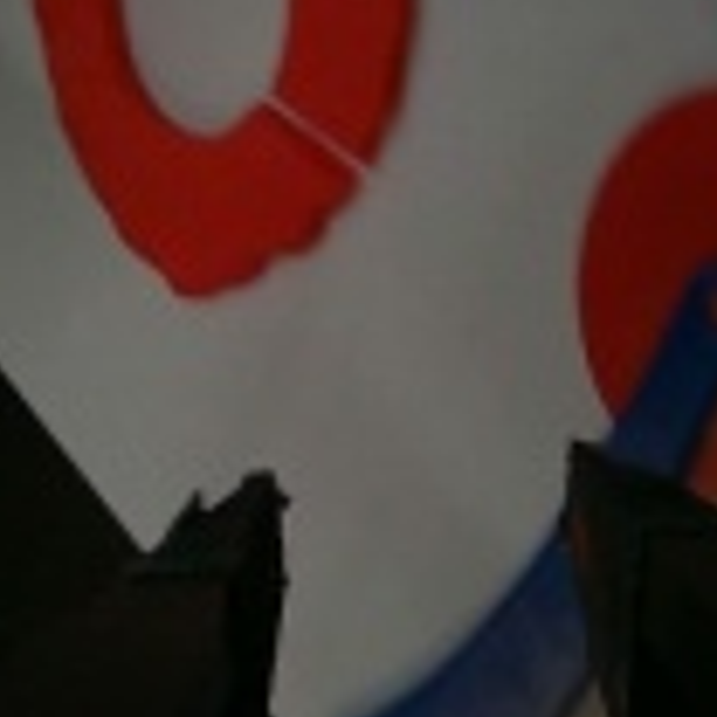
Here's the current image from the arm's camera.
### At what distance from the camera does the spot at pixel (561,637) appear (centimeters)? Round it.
Looks like 23cm.

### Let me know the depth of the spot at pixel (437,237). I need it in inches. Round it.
10in.

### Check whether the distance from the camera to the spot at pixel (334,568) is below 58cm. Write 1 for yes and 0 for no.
1

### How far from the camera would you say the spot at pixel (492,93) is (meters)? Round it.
0.23m or so.

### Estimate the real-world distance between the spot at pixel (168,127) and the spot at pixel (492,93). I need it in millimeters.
It's about 95mm.

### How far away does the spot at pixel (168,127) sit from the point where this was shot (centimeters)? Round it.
Looks like 29cm.

